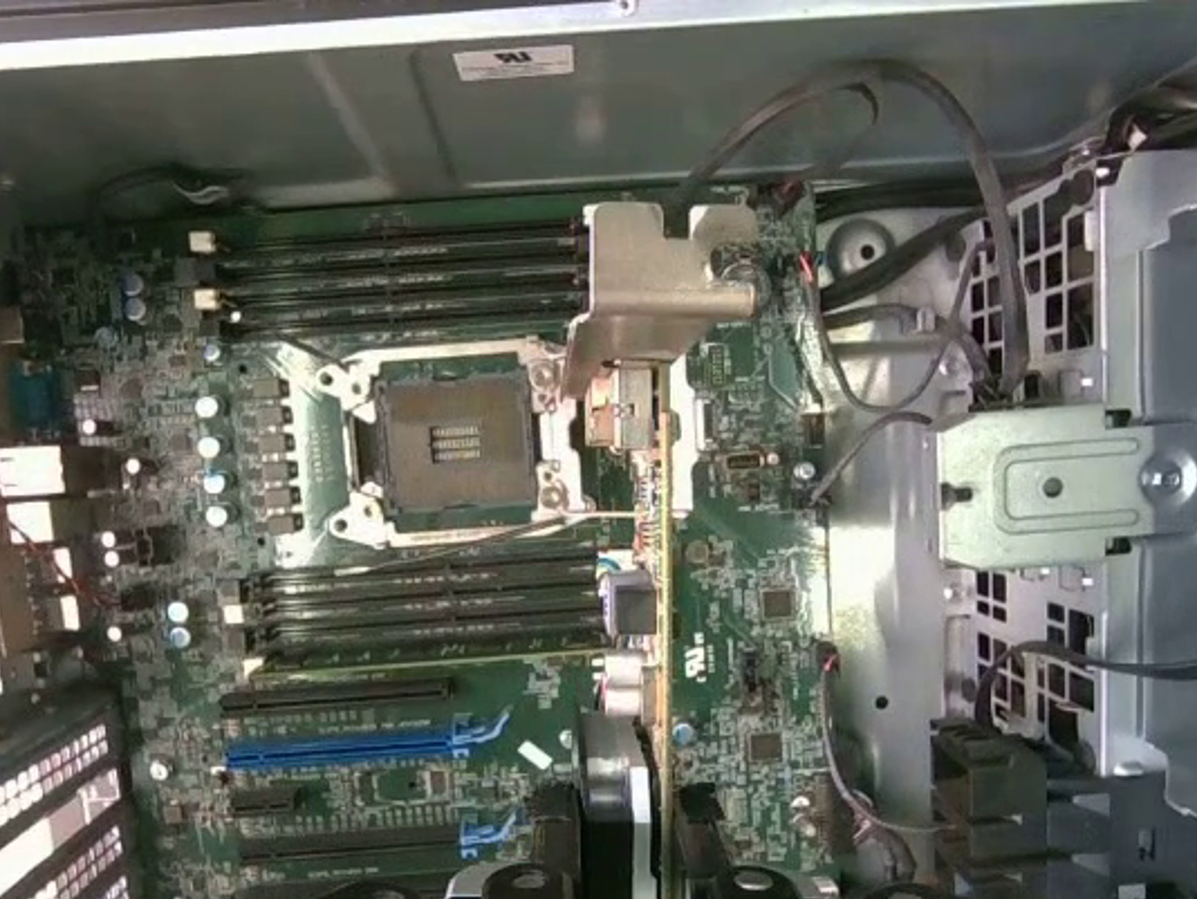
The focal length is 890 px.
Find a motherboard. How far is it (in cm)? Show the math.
Location: (379, 566)
Endpoints: (65, 602), (813, 497)
Span in the image = sqrt((813 - 65)**2 + (602 - 497)**2) = 755 px
Physical span ~ 28.8 cm
Distance from the camera = focal length * physical span / span in the image = 890 * 28.8 / 755 = 33.9 cm
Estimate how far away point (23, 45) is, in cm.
18.2
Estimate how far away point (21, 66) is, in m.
0.18
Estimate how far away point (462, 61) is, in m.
0.22
